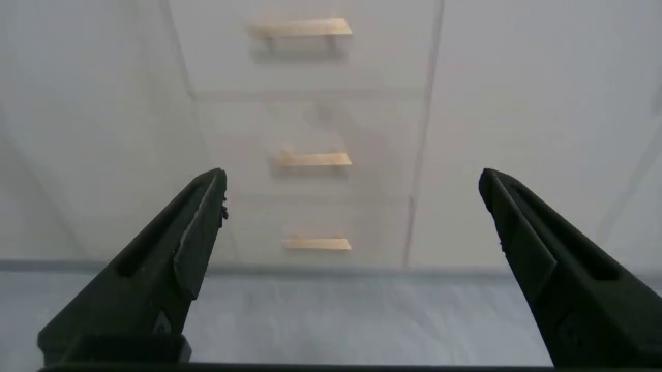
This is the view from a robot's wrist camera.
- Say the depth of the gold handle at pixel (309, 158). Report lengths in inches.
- about 25.9 in
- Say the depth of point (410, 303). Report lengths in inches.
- about 34.7 in
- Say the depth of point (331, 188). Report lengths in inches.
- about 27.7 in
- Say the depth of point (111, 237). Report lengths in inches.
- about 33.4 in
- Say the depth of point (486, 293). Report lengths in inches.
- about 35.5 in
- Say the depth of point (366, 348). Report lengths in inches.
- about 31.4 in
